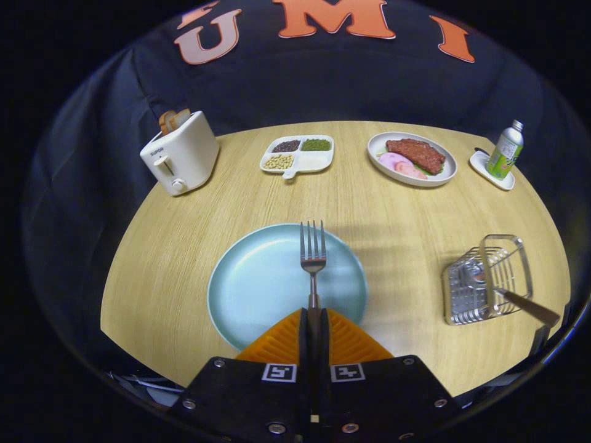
> I wonder if the wooden tabletop at (174, 246) is further away from the camera than the spot at (415, 304). Answer in JSON.
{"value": true}
> What distance separates the spot at (357, 203) from the camera? In cm, please. No need to be exact. Answer in JSON.
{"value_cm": 33}
> Using depth, how far is the spot at (293, 307) from the wooden tabletop at (174, 246)? In cm, please. No need to be exact. Answer in JSON.
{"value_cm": 26}
> Quick sanity check: the spot at (293, 307) more than 9.2cm out from the camera? Answer in JSON.
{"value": true}
> distance the spot at (189, 144) and the spot at (402, 280)
In cm, please. No need to be exact. Answer in JSON.
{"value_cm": 48}
> Tell me the distance from the viewpoint to the spot at (418, 295). In cm, please. No need to be exact. Answer in JSON.
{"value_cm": 21}
